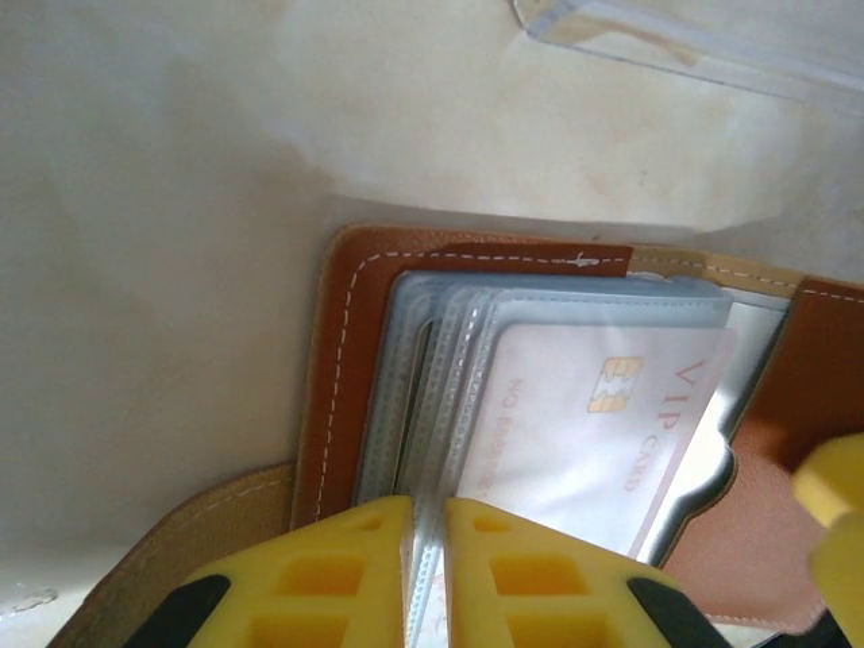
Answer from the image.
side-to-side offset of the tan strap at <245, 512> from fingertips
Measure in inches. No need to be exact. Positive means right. -1
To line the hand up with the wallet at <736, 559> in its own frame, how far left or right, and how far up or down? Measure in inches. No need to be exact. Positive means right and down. [3, 2]
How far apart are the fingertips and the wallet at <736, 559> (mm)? 108
